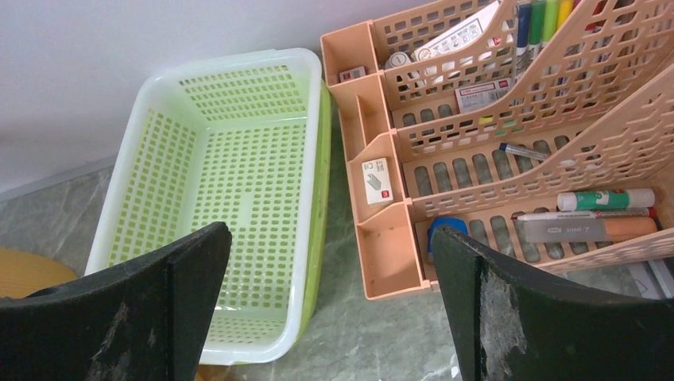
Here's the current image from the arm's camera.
> How deep is the basket at x=223, y=159 relative to the fingertips, in the gripper's pointing direction? Answer in centimeters. Roughly is fine.
~29 cm
> Determine how far the end effector tips are from the organizer at x=586, y=107. Answer in centimeters. Roughly is fine.
~37 cm
> Before grasping the basket at x=223, y=159, should you move the gripper right?
No
